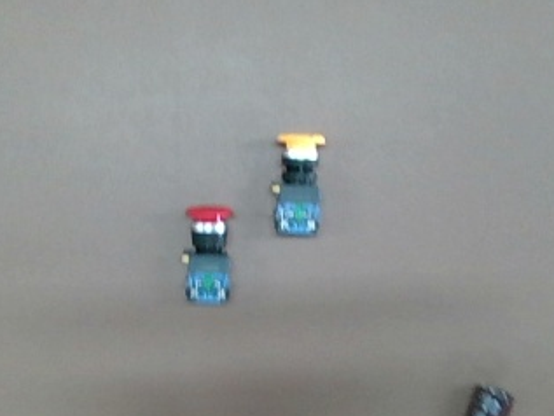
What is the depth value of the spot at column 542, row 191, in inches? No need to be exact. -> 23 in.
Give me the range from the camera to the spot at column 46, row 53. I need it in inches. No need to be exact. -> 22 in from the camera.
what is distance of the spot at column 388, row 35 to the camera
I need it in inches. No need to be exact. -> It's 23 in away.
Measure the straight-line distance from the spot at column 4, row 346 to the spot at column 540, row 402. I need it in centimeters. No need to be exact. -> 47 cm or so.
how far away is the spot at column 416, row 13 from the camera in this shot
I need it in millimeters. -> 579 mm from the camera.
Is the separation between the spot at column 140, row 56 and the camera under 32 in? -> yes
